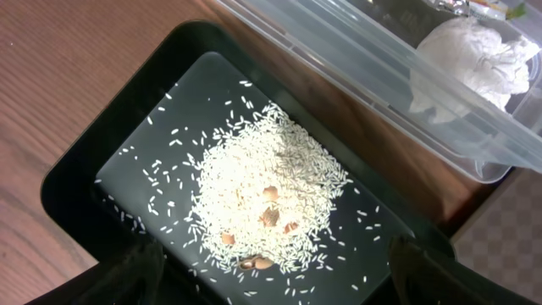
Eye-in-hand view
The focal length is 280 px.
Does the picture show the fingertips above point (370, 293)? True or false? true
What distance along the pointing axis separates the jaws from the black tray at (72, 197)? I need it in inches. 4.5 in
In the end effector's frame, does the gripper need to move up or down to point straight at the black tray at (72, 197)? down
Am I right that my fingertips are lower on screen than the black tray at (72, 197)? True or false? true
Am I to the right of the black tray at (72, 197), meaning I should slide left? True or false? true
